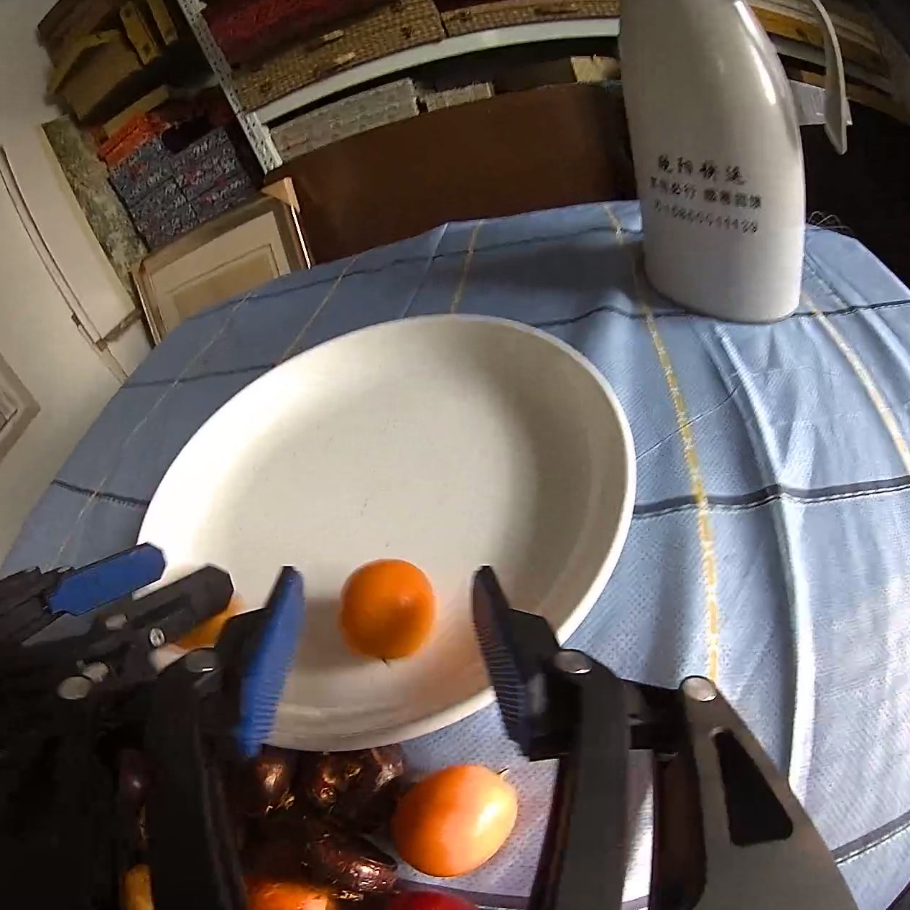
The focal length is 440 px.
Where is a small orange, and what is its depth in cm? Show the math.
Pixel: (388, 597)
Edges: (340, 609), (434, 609)
Apparent size = 434 - 340 = 94 px
True size ≈ 3.4 cm
Distance = focal length · true size / apparent size = 440 · 3.4 / 94 = 15.9 cm
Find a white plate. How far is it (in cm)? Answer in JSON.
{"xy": [448, 444], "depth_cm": 23.9}
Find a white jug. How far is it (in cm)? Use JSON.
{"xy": [692, 169], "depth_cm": 18.4}
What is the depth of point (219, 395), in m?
0.398
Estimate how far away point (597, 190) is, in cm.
82.0
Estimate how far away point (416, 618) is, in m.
0.150
